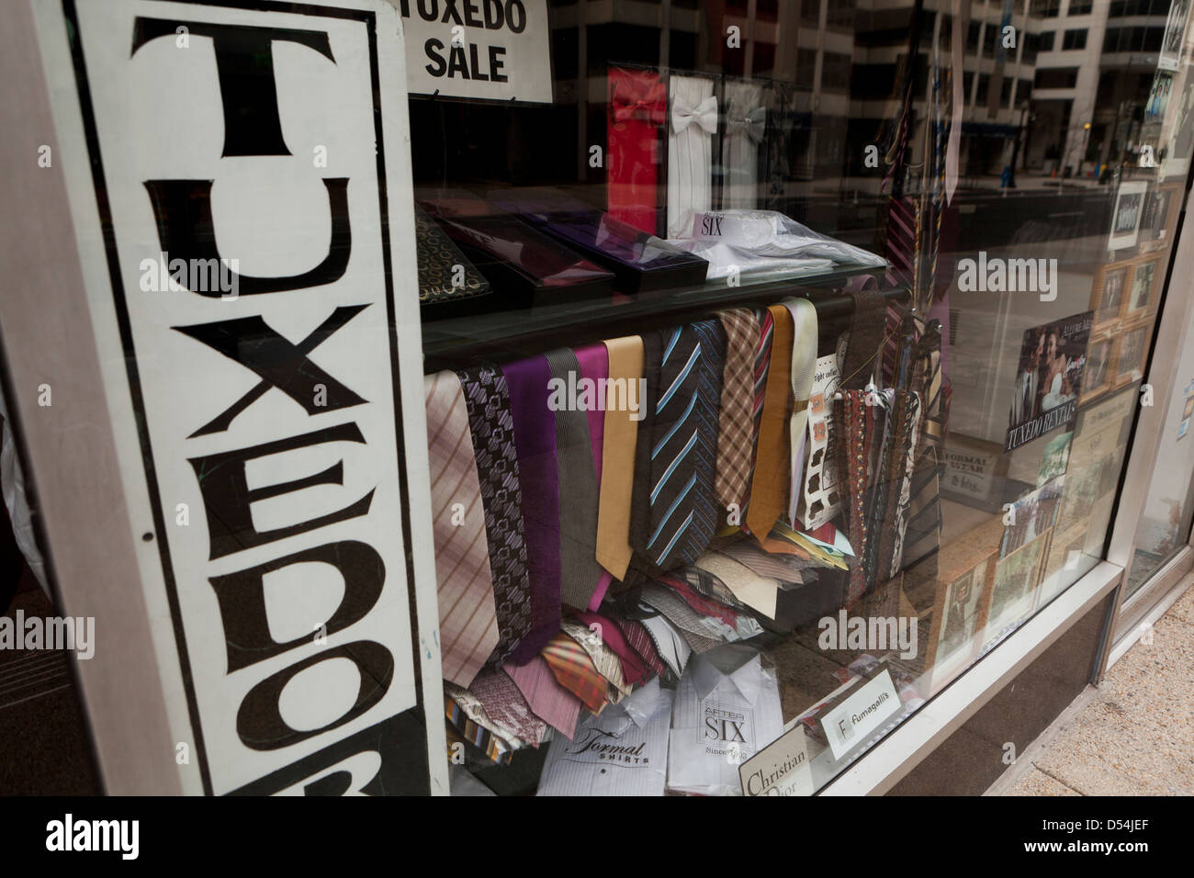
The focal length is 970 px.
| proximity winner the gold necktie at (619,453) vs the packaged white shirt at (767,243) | the gold necktie |
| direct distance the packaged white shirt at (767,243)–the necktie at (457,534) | 0.78 m |
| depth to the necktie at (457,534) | 1.29 m |
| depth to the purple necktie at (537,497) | 1.36 m |
